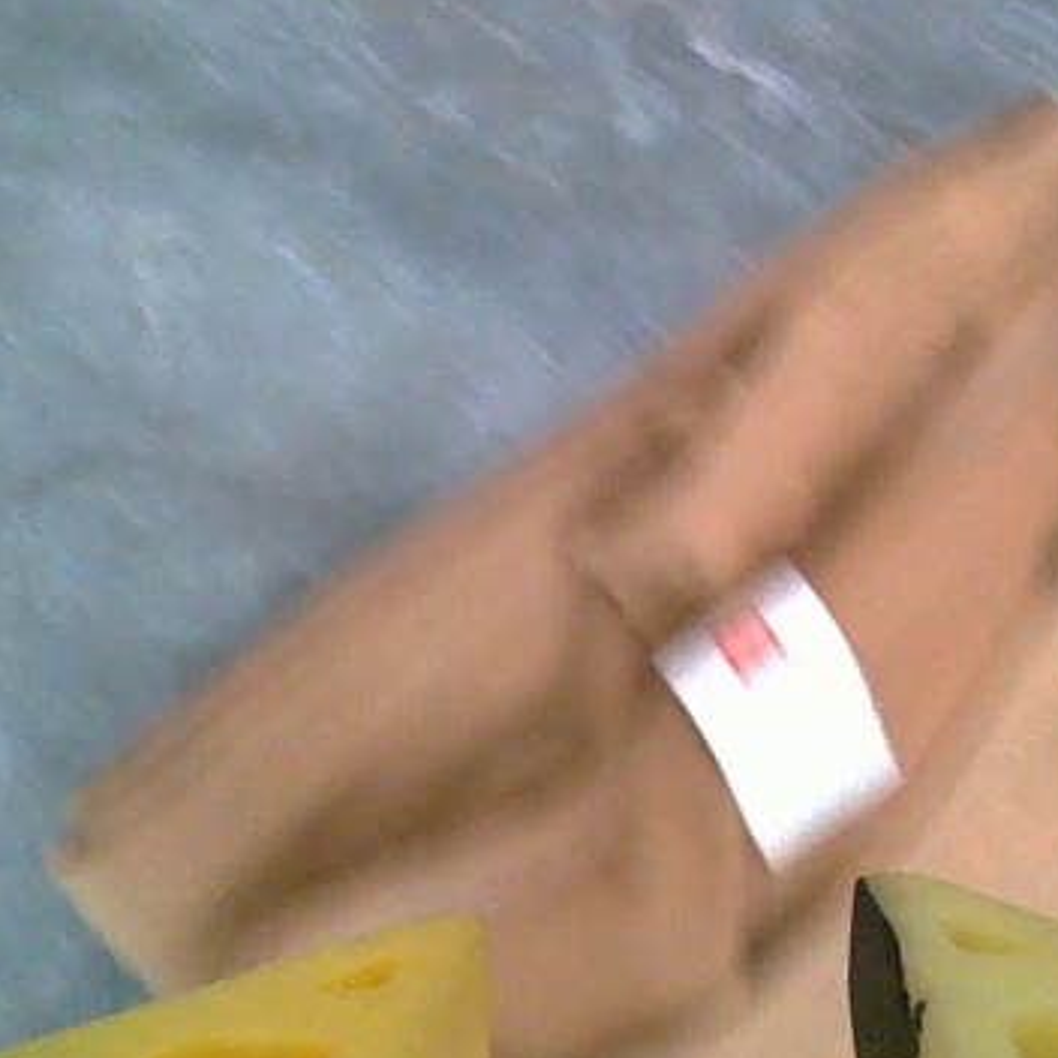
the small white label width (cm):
3
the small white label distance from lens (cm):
20
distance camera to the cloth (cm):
22
